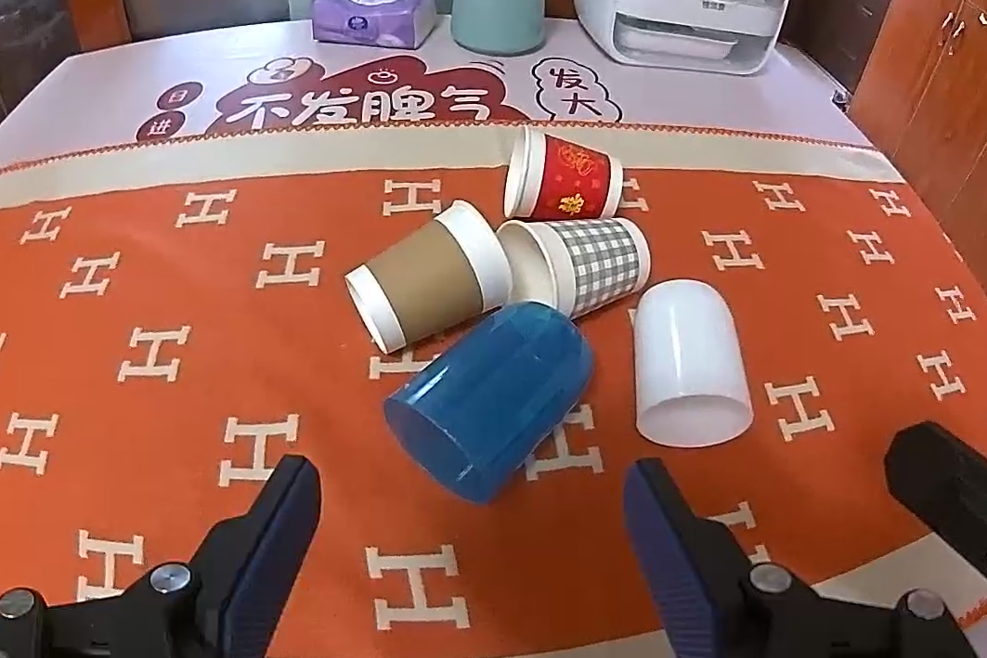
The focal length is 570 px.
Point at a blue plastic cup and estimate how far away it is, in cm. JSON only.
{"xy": [480, 406], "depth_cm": 27.9}
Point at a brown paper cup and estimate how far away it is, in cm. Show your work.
Location: (439, 277)
Opposite edges: (361, 317), (498, 242)
Size in pixels = √((498 − 361)² + (317 − 242)²) = 156 px
Real size ≈ 9.1 cm
Distance = focal length × real size / size in pixels = 570 × 9.1 / 156 = 33.2 cm
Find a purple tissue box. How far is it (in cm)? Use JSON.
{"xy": [397, 25], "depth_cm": 63.0}
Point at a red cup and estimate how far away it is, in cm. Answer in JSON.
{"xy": [558, 180], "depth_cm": 40.8}
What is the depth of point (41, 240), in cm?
41.1
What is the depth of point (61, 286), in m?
0.380
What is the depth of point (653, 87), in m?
0.630
